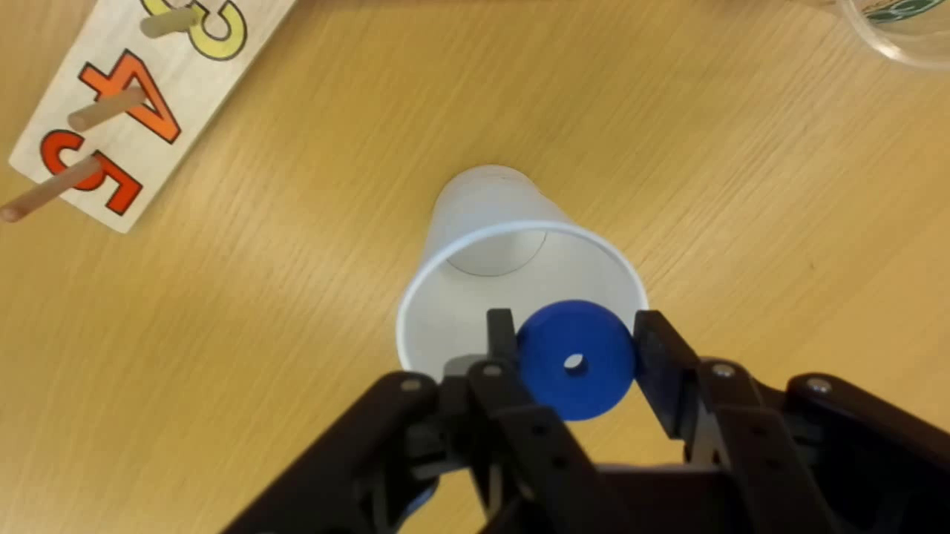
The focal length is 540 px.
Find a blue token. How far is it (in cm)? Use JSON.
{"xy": [571, 329], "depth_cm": 16.2}
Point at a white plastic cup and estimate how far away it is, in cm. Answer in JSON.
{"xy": [486, 196], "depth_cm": 21.1}
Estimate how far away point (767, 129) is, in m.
0.277
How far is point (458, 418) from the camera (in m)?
0.117
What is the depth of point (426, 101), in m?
0.254
